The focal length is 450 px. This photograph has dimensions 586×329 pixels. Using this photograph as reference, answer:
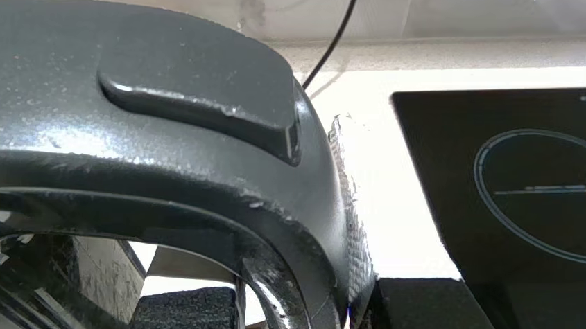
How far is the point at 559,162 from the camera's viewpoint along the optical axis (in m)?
0.574

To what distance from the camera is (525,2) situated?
2.089ft

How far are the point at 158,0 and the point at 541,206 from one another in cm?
52.4

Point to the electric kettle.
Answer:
[114,112]

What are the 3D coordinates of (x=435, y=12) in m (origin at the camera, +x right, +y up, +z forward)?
(0.191, 0.208, 0.633)

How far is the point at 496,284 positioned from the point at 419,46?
35.7cm

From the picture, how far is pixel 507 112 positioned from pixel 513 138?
51mm

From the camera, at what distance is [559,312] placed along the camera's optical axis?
1.455 feet

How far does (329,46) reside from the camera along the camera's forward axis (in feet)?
1.952

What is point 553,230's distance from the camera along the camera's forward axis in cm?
50.6

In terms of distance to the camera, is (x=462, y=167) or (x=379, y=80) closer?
(x=462, y=167)

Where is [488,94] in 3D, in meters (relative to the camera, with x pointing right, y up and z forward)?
(0.268, 0.097, 0.655)

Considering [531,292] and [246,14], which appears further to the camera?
[246,14]

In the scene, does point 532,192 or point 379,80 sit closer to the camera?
point 532,192

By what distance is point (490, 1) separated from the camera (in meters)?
0.630

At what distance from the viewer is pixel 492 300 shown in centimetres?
44.6

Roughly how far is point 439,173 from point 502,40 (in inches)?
10.34

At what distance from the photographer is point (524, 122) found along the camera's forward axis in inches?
24.45
